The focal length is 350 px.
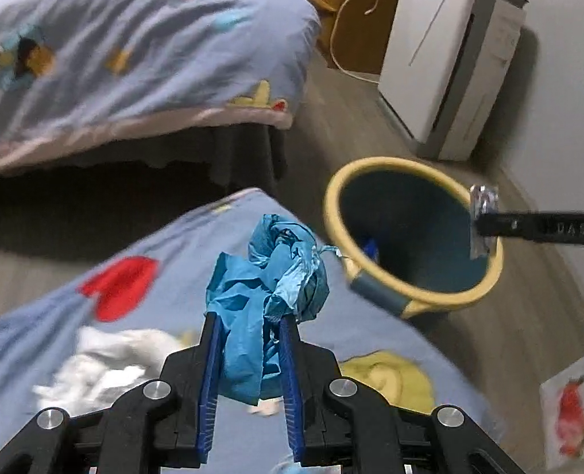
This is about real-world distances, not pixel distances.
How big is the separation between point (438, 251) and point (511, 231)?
36.5 centimetres

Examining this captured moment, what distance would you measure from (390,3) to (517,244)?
3.422 feet

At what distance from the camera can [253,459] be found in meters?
0.261

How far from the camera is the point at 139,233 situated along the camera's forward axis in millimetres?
683

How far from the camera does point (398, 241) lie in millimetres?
612

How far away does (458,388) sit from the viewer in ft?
1.071

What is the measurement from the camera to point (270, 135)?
640 millimetres

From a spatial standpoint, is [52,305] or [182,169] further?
[182,169]

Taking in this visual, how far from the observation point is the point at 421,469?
65mm

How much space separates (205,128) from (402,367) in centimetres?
47.6

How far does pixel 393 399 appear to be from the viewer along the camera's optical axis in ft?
1.028

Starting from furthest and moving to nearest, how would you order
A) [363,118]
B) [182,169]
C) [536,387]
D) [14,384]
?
[363,118] > [182,169] > [536,387] > [14,384]

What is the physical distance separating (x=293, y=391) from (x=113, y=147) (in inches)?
24.05

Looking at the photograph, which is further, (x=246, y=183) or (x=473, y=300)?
(x=246, y=183)

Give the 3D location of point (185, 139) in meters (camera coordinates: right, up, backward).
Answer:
(-0.182, 0.171, -0.577)

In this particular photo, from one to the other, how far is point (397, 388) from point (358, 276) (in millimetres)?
127

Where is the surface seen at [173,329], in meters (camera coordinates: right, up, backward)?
(-0.116, -0.092, -0.326)

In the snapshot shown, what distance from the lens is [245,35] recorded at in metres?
0.413

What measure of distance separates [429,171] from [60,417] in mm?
555

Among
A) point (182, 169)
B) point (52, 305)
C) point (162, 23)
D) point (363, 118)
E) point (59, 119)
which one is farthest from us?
point (363, 118)

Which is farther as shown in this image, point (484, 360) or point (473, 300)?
point (484, 360)

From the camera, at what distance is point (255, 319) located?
4.61 inches

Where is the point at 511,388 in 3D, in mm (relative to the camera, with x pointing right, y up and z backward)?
(458, -304, -571)
